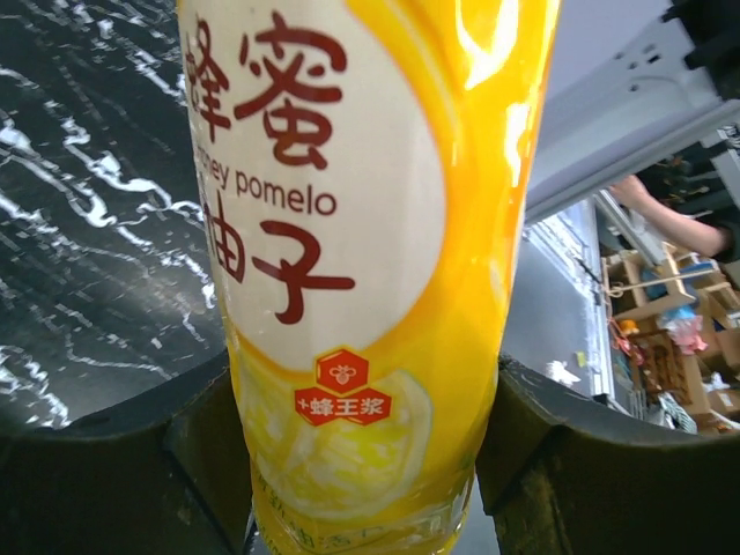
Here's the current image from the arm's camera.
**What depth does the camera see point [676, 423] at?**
289.9 cm.

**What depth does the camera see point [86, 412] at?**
29.2 cm.

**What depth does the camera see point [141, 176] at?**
38.2 cm.

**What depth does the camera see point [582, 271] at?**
96.0 cm.

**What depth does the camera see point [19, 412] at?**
27.0 cm.

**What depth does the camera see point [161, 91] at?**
42.7 cm.

